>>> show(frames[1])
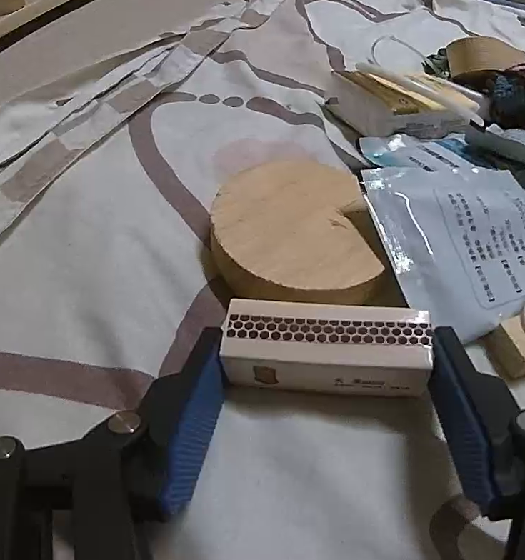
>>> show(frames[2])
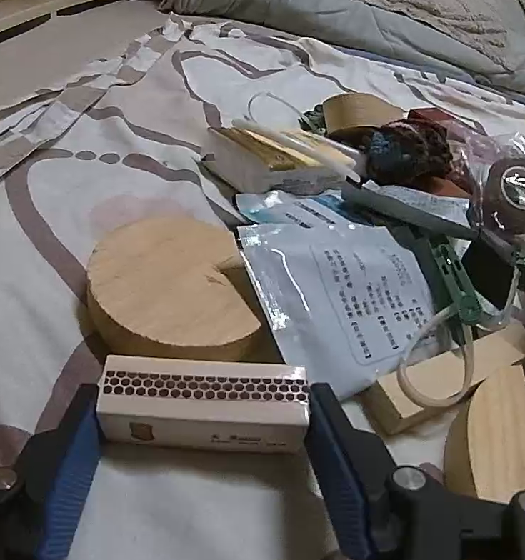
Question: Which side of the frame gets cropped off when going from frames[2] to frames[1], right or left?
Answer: right

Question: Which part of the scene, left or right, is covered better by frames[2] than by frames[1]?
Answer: right

